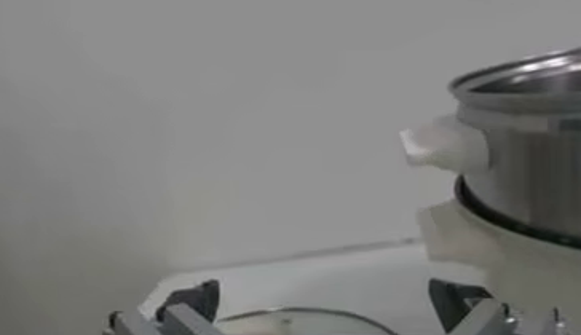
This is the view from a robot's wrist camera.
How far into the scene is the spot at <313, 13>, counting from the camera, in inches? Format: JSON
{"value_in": 24.4}
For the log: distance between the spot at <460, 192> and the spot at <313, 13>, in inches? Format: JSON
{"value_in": 13.6}
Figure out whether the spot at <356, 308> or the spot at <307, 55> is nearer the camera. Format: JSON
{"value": "spot at <356, 308>"}
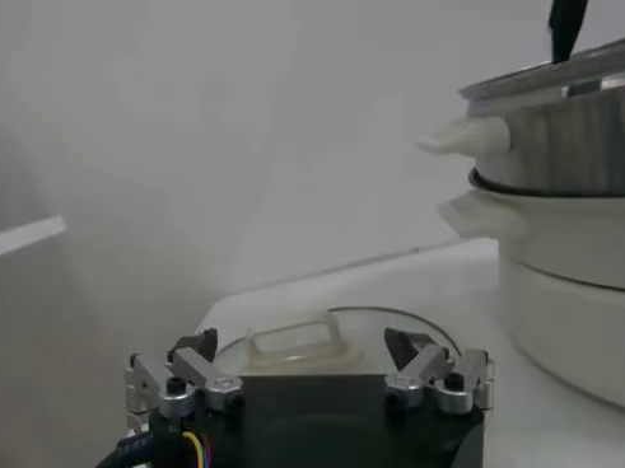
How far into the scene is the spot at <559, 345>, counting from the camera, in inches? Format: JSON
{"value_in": 11.8}
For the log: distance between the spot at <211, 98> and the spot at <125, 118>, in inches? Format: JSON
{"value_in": 5.7}
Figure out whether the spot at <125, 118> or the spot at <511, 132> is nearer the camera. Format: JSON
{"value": "spot at <511, 132>"}
